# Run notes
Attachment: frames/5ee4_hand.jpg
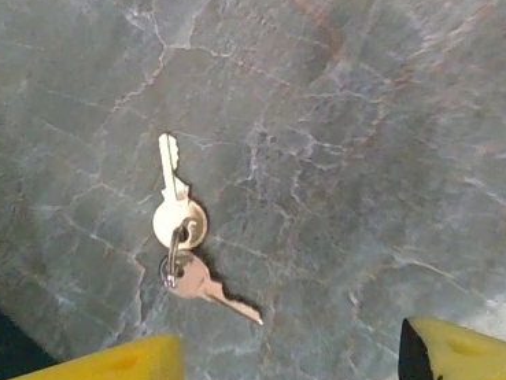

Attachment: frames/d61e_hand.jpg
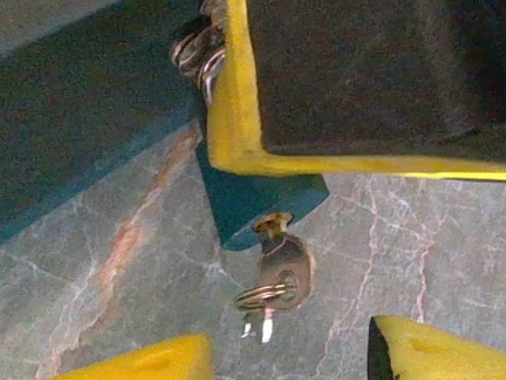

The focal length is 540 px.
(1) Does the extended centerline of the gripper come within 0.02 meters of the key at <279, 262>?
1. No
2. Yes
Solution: 2
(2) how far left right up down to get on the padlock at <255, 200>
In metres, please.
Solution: Left 0.007 meters, up 0.019 meters
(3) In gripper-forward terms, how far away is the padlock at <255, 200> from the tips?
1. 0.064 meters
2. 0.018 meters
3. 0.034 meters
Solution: 2
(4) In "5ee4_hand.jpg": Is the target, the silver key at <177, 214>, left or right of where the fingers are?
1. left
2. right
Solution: 1
